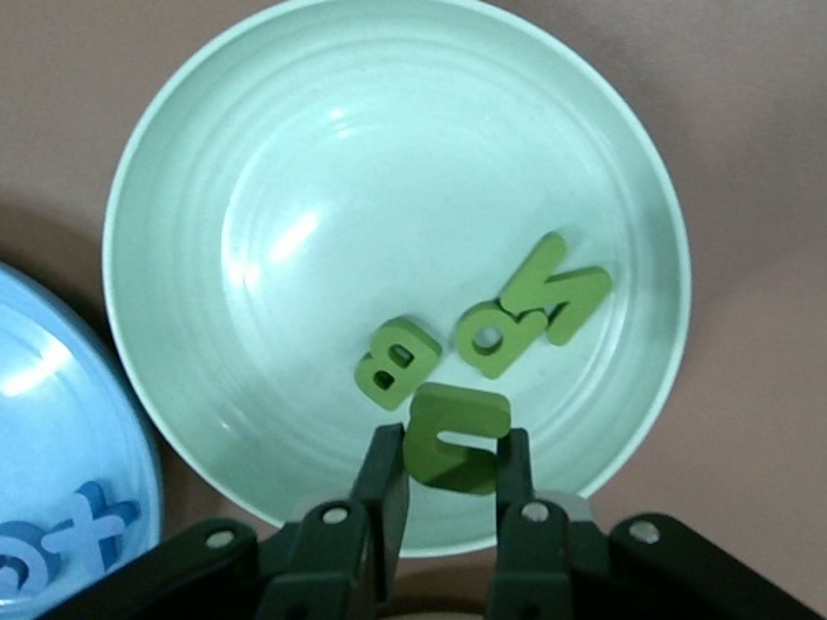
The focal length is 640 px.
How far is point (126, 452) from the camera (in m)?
0.259
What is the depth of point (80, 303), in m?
0.252
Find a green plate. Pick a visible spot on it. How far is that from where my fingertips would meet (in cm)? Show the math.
Where the fingertips would meet: at (450, 458), depth: about 16.4 cm
Green plate: at (260, 124), depth: about 22.5 cm
Forward = object depth - fingertip depth = 22.5 - 16.4 = 6.1 cm
Right of the fingertips: about -7.1 cm
Down from the fingertips: about -9.5 cm
Distance = sqrt(forward^2 + right^2 + down^2) = sqrt(6.1^2 + (-7.1)^2 + (-9.5)^2) = 13.3 cm
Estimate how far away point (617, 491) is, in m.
0.254
